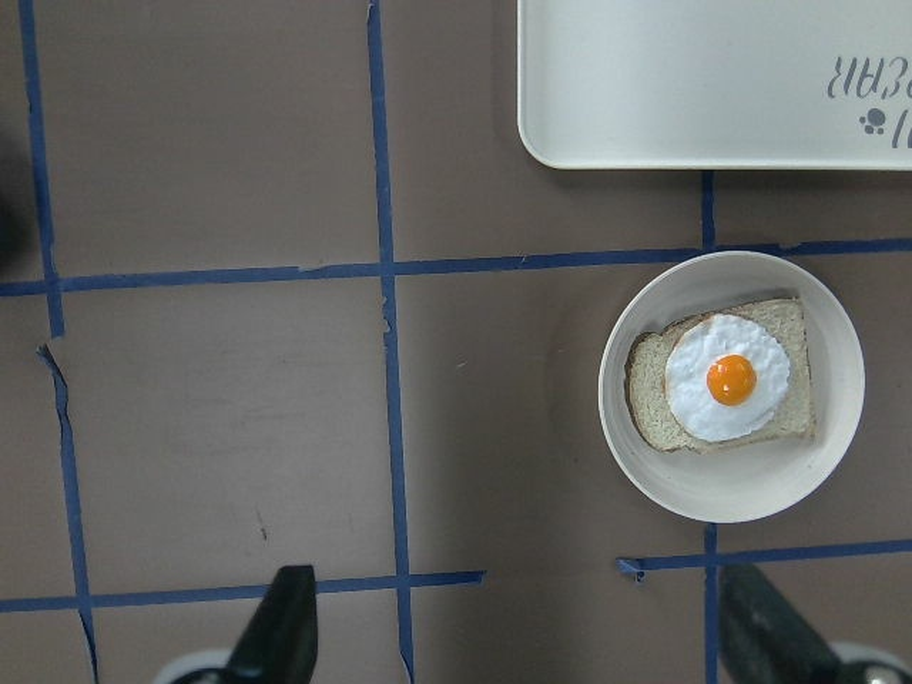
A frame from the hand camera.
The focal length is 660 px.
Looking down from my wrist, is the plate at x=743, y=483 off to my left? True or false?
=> False.
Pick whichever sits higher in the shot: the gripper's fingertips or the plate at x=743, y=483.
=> The plate at x=743, y=483.
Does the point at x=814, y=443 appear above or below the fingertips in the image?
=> Above.
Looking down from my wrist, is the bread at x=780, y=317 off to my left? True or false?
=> False.
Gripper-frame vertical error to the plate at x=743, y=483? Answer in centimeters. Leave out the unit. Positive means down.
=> 8.7
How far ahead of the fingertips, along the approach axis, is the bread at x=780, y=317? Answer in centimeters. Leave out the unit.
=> 33.1
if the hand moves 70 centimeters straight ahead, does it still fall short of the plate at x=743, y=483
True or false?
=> False.
